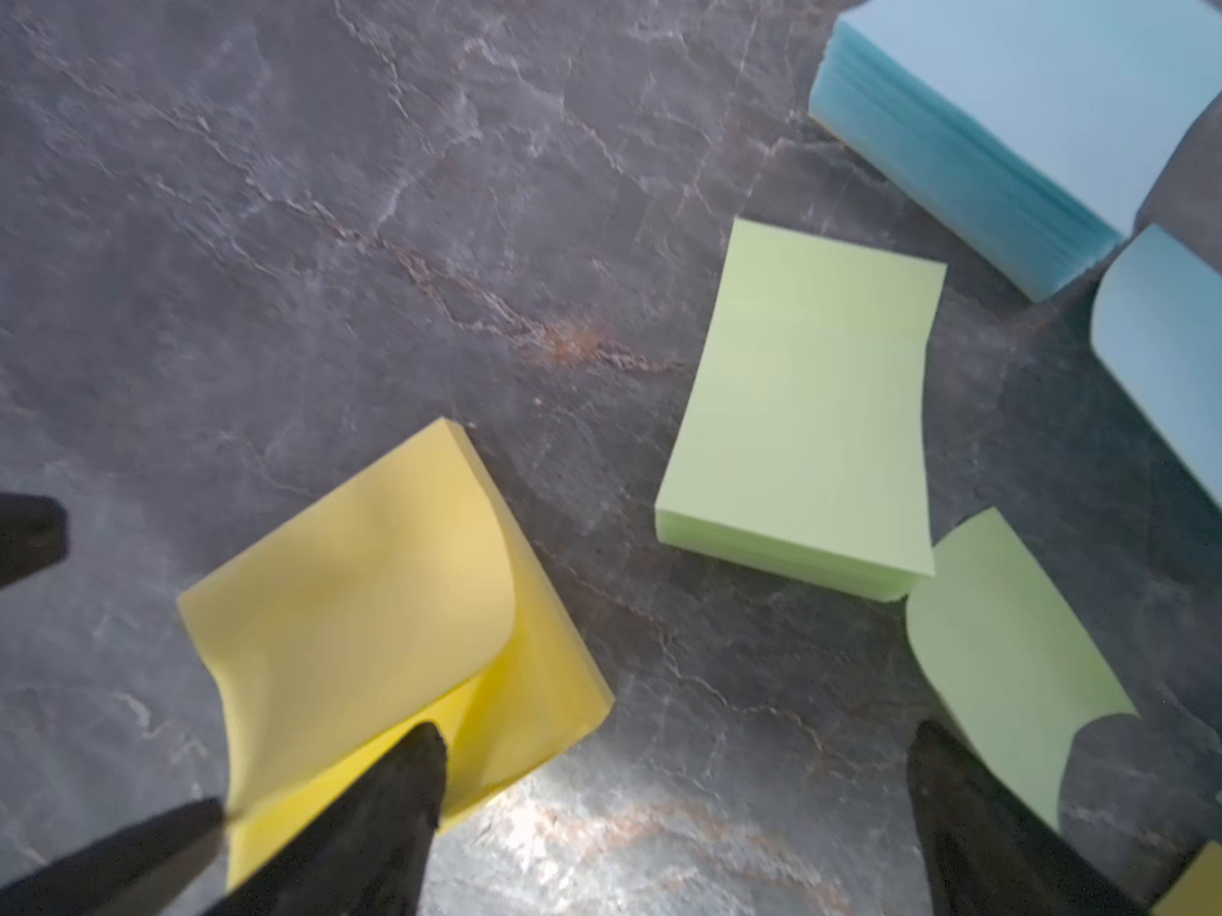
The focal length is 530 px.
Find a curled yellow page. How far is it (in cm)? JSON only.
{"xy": [512, 688], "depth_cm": 11.5}
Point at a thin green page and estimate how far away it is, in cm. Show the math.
Location: (1014, 664)
Edge pixels: (952, 714), (1082, 628)
Apparent size = √((1082 − 952)² + (714 − 628)²) = 156 px
Physical size ≈ 3.7 cm
Depth = focal length × physical size / apparent size = 530 × 3.7 / 156 = 12.6 cm
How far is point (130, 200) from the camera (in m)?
0.15
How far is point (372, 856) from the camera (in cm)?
7.5
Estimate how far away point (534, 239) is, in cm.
14.2
